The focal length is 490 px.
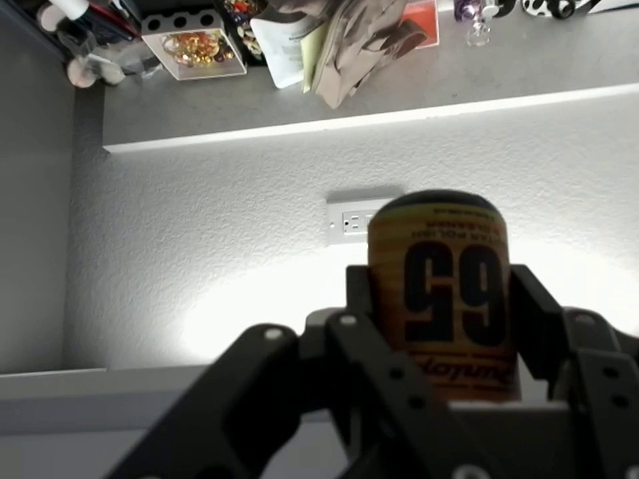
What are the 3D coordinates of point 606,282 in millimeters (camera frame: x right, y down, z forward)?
(366, 55, 605)

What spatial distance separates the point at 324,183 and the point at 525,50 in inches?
13.35

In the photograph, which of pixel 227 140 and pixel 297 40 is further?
pixel 227 140

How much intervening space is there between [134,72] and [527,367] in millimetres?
772

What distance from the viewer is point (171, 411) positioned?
9.4cm

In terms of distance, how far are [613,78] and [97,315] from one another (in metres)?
0.793

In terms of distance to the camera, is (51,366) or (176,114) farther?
(176,114)

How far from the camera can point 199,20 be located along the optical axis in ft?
2.101

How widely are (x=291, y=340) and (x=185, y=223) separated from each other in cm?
64.0

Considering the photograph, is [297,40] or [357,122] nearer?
[297,40]

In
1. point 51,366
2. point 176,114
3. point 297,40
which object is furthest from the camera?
point 176,114

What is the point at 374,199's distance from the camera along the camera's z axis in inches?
26.81

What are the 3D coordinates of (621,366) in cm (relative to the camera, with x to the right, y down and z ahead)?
(6.0, 2.6, 9.5)

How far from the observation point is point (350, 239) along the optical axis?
67.6 cm

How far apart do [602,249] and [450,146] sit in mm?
240

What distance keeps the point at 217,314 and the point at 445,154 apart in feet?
1.282

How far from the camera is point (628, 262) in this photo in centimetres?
60.5

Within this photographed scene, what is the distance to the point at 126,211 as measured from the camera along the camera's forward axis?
74.8 centimetres

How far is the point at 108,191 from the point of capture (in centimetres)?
76.0

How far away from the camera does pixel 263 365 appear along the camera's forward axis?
0.106m

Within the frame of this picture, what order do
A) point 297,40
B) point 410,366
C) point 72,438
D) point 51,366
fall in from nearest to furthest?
point 410,366, point 72,438, point 297,40, point 51,366

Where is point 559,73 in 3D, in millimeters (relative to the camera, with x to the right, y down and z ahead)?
(332, -230, 660)

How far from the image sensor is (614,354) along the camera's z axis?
9.9 cm
